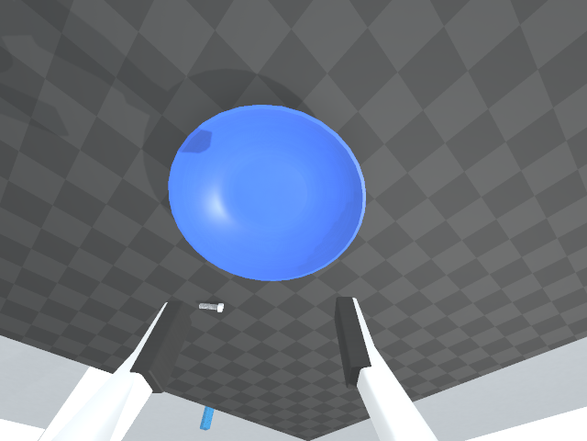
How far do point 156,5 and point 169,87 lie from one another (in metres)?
0.055

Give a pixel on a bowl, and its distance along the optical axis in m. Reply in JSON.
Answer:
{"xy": [267, 192], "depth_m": 0.260}

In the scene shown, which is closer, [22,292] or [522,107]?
[522,107]

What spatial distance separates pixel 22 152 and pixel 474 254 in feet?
1.762

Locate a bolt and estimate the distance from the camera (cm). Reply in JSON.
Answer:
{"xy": [212, 306], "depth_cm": 35.3}

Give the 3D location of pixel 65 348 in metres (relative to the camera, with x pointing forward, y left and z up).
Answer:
(0.419, 0.408, -0.229)

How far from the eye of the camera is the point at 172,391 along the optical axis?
509 millimetres

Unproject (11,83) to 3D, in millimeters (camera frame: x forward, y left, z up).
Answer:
(206, 249, 121)

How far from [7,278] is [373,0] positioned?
0.547 metres

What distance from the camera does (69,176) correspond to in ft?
0.827

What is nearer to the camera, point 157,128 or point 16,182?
point 157,128

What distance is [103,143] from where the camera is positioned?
234 millimetres

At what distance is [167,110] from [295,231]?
179 millimetres

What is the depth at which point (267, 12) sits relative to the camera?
0.184 m

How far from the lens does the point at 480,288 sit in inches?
13.82

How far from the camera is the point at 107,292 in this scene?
1.134 ft

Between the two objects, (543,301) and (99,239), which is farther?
(543,301)

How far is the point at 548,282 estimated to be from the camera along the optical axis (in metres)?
0.345

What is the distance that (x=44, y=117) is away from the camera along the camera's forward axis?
0.221m
